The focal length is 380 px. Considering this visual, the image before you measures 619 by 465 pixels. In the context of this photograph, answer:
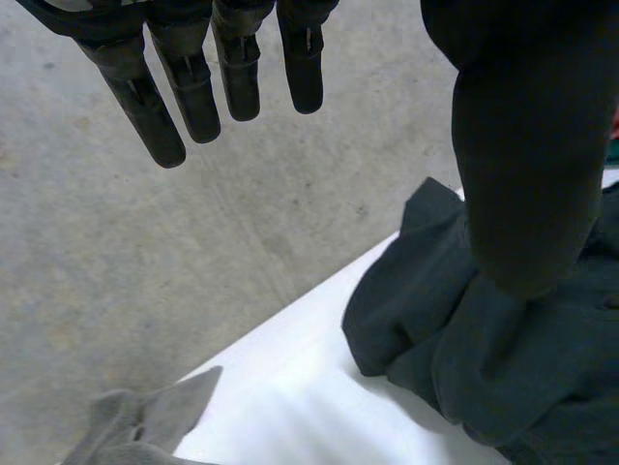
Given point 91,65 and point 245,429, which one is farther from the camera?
point 91,65

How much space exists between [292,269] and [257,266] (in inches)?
2.54

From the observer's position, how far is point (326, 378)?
40.4cm

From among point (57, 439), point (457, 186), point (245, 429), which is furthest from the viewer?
point (457, 186)

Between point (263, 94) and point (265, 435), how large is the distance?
0.522 m

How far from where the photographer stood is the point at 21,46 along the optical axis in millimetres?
508

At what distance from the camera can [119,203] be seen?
1.854 ft

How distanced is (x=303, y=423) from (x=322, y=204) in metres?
0.419

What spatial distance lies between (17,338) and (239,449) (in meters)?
0.378

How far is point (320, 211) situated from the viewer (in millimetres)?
699

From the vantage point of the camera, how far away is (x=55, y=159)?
0.530m

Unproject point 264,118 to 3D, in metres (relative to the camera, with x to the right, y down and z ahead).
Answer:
(-0.079, -0.201, 0.651)

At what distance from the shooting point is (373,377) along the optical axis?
0.368m

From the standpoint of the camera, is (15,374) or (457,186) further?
(457,186)

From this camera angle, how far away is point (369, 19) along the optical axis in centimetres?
73.5

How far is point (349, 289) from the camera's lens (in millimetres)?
601

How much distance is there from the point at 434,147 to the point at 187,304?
0.585 metres

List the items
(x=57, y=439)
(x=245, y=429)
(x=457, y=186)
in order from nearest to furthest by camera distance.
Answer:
(x=245, y=429) < (x=57, y=439) < (x=457, y=186)

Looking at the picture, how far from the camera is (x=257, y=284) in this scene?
25.71 inches

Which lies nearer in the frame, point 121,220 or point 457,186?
point 121,220

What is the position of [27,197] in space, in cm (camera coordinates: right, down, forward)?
(-39.0, -5.3, 51.8)

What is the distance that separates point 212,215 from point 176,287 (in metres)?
0.127

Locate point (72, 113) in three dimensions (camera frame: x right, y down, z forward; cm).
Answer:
(-33.9, -17.3, 53.5)
